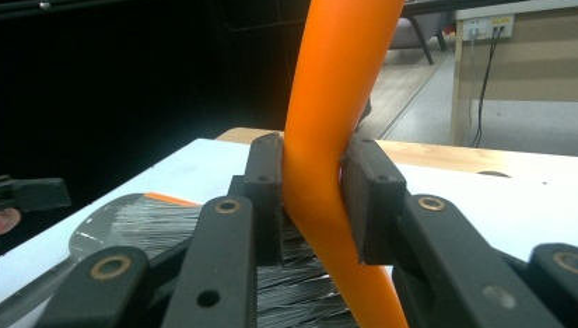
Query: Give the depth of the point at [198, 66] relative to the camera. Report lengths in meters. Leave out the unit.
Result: 1.414
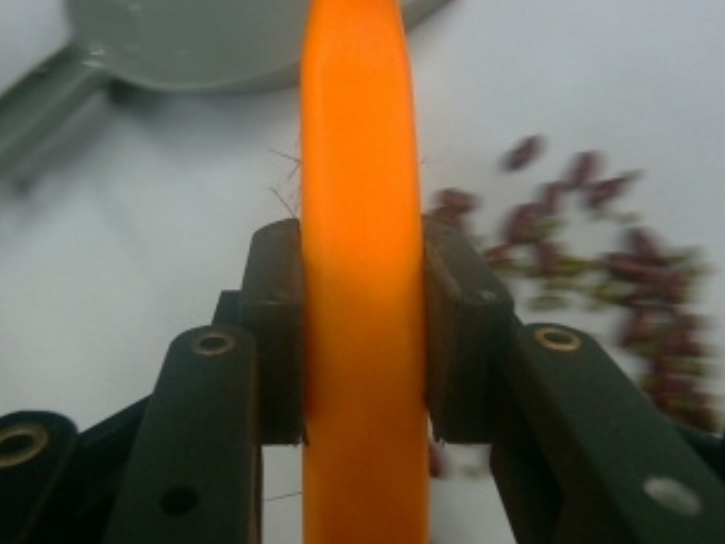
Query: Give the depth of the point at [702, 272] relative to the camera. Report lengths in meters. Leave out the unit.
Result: 0.183
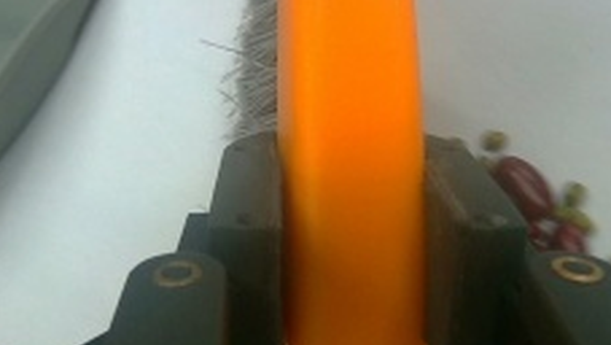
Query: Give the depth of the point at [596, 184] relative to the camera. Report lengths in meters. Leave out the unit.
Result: 0.126
